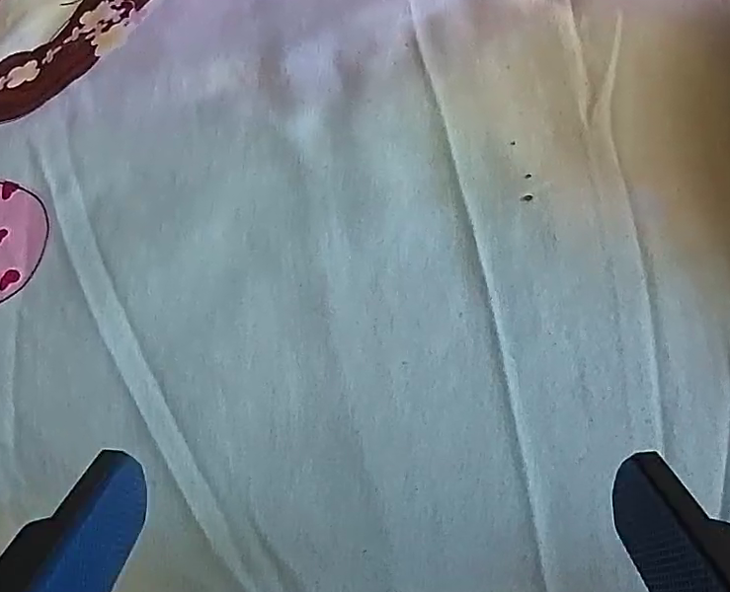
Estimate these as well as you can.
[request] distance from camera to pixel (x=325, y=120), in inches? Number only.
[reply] 7.7
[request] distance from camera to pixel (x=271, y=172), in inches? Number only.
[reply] 7.5
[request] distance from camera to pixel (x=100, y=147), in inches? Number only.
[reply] 7.9
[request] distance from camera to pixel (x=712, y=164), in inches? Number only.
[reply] 7.1
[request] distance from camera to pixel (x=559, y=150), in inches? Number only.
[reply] 7.4
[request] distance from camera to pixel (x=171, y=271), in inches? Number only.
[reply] 7.1
